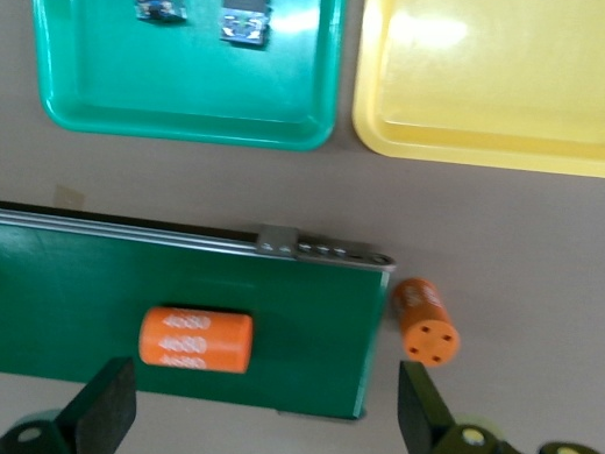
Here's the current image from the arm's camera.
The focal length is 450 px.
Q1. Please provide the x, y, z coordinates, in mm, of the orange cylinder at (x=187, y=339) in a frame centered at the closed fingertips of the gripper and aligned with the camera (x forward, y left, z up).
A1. (197, 80, -46)

